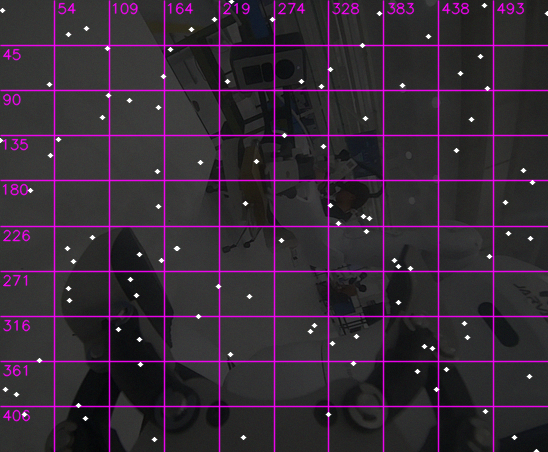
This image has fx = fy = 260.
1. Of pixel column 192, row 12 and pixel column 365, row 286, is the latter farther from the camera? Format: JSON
{"value": true}
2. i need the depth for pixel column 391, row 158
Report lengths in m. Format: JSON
{"value_m": 5.37}
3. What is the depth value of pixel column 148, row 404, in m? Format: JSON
{"value_m": 0.06}
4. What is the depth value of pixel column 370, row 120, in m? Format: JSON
{"value_m": 5.16}
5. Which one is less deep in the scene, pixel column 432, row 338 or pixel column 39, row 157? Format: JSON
{"value": "pixel column 432, row 338"}
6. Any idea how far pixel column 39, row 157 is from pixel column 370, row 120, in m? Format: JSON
{"value_m": 5.78}
